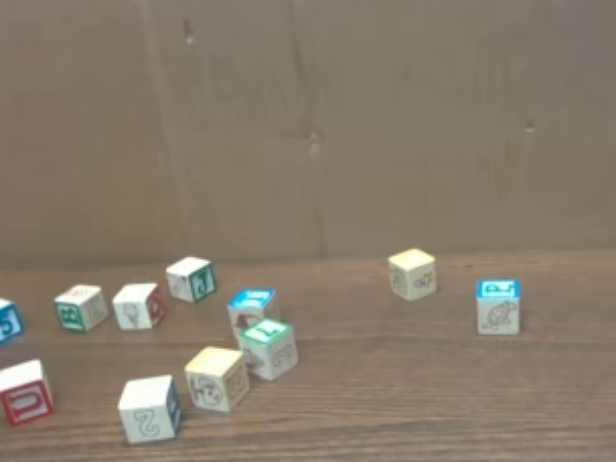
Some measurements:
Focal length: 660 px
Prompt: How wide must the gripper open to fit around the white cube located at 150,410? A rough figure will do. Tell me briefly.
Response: My estimate is 36 mm.

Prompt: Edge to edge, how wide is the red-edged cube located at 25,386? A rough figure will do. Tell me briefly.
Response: I'd put it at 32 mm.

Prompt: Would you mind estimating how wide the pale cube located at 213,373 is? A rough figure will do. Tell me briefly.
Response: Around 41 mm, I'd say.

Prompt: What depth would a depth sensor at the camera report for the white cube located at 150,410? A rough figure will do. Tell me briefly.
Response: Roughly 414 mm.

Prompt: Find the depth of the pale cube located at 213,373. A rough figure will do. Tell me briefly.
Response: The depth is 434 mm.

